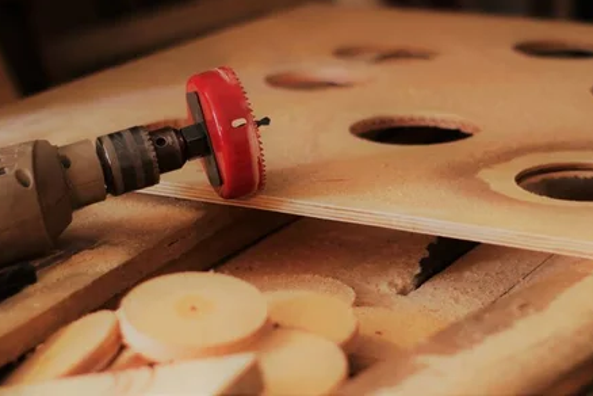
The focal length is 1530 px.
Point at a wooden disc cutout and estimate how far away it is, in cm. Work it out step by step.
Location: (191, 316)
Opposite edges: (121, 322), (266, 309)
Span in pixels = sqrt((266 - 121)^2 + (322 - 309)^2) = 146 px
Physical span ≈ 6.4 cm
Distance from the camera = focal length * physical span / span in pixels = 1530 * 6.4 / 146 = 67.1 cm
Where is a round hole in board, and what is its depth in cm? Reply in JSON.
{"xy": [588, 182], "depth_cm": 86.8}
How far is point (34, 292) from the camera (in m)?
0.716
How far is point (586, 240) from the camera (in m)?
0.729
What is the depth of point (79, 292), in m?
0.718
